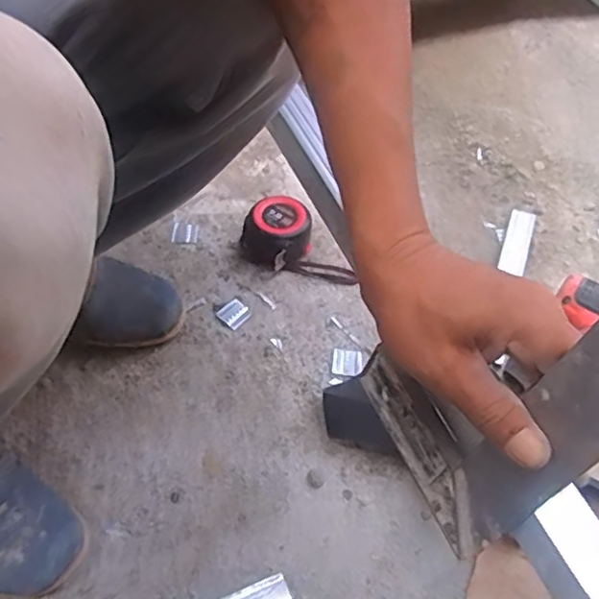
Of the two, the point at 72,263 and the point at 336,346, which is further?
the point at 336,346

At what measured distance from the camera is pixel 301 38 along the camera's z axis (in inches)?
12.22

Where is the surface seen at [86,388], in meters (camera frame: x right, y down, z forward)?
(-0.198, 0.083, 0.581)

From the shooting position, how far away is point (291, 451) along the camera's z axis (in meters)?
0.546

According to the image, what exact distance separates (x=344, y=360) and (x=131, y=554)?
0.256 m

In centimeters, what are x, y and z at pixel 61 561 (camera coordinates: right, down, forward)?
(-17.1, 18.8, 44.7)

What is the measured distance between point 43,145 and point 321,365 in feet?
1.452

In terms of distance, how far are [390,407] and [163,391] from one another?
270 mm

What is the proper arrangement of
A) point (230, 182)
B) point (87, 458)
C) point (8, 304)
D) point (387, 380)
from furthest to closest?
point (230, 182), point (87, 458), point (387, 380), point (8, 304)

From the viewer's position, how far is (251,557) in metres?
0.487

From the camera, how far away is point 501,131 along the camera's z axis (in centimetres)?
86.2

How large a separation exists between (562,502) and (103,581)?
0.341m

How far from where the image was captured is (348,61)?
11.62 inches

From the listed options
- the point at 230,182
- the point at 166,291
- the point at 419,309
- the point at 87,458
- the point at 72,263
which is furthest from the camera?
the point at 230,182

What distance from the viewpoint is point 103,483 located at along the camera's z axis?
1.708 feet

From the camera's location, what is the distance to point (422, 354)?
0.284 m

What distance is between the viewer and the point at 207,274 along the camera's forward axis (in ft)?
2.212

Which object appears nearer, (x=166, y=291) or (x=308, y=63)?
(x=308, y=63)

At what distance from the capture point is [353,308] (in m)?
0.655

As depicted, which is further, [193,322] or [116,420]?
[193,322]

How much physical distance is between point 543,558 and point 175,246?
0.507m

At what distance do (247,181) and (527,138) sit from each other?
15.57 inches

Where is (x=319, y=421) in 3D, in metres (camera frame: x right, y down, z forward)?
(0.018, 0.111, 0.567)
